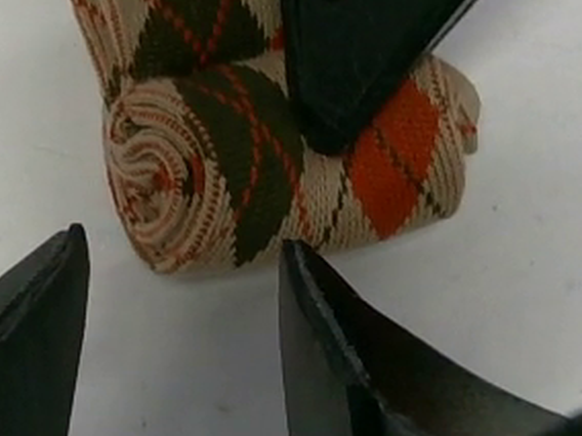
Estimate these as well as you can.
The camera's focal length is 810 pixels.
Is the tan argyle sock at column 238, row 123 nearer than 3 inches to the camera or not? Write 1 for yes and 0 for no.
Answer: 0
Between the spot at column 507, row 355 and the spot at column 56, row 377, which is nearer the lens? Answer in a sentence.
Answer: For the spot at column 56, row 377 versus the spot at column 507, row 355, closer to the camera is the spot at column 56, row 377.
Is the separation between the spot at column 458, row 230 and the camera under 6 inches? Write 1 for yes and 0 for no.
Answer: 0
